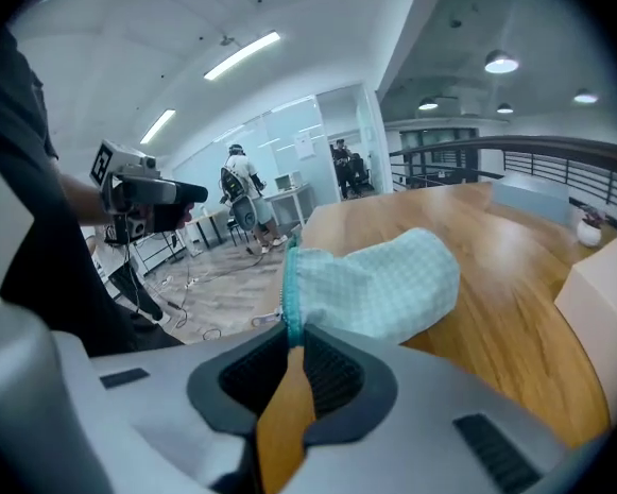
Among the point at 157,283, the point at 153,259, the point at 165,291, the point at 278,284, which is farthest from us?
the point at 153,259

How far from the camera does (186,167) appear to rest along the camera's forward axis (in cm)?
329.5

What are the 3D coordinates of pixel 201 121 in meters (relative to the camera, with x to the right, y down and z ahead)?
(-2.444, -2.907, 2.685)

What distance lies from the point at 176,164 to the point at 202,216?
175.7cm

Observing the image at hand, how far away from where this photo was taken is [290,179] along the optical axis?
8.064ft

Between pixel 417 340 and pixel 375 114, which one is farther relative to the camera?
pixel 375 114

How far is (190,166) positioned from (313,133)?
3198mm

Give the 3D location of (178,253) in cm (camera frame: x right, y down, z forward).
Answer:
(-382.8, 20.1, 394.7)

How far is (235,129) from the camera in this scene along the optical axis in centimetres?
272.2

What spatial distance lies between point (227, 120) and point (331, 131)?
305.3cm

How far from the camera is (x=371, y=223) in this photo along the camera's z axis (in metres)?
0.407

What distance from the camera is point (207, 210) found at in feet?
12.300

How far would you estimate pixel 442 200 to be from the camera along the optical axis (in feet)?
1.390

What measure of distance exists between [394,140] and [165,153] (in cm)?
705.4

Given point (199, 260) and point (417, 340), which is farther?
point (199, 260)

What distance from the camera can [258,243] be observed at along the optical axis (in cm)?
287.9

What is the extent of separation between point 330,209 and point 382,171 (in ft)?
8.908

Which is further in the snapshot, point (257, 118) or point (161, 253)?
point (161, 253)

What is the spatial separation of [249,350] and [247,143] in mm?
3733

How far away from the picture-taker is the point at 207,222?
3785mm

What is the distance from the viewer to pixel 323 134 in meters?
2.557

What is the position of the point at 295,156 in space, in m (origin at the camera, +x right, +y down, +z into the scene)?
(-0.232, -1.735, 2.831)

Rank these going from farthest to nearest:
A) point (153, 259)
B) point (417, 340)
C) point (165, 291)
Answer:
point (153, 259), point (165, 291), point (417, 340)
